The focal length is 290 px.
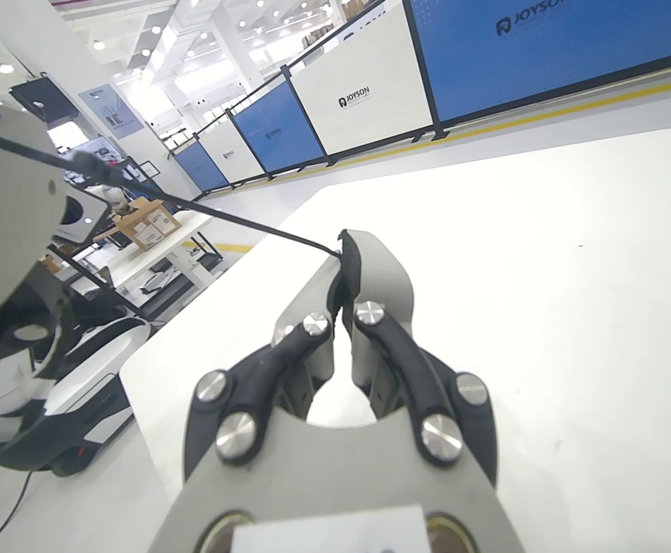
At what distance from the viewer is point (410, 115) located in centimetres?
222.0

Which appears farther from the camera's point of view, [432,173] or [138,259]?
[138,259]

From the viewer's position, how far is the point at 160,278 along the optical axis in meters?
2.737

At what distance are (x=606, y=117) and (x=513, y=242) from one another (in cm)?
187.9

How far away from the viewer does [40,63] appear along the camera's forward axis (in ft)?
11.502

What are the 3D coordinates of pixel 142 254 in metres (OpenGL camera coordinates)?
(-1.001, 0.121, -1.421)

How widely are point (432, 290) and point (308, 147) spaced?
3.178 m

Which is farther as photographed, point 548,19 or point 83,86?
point 83,86

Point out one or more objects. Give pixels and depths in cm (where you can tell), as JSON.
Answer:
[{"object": "zip tie", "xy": [214, 213]}, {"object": "wall poster", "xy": [109, 110], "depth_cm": 407.4}, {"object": "white label", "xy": [328, 547]}]

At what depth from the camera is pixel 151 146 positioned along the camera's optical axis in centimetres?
450.9

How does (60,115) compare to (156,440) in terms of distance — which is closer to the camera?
(156,440)

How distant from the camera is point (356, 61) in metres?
2.102

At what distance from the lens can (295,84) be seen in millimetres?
2515

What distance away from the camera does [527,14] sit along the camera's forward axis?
1.434 m

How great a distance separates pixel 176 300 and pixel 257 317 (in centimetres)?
217.5

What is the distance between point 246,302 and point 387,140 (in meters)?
2.573

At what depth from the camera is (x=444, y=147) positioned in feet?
6.399

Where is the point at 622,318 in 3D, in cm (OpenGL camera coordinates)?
(20.8, -3.0, -18.5)
